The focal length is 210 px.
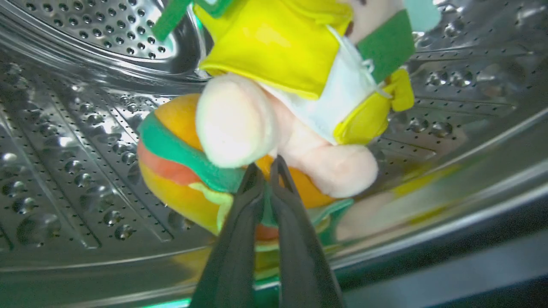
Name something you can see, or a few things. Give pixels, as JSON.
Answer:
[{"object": "plush toy", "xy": [295, 56]}, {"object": "orange hamburger cushion", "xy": [175, 171]}]

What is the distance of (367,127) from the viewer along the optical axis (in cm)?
10.9

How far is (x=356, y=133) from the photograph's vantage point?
0.356ft
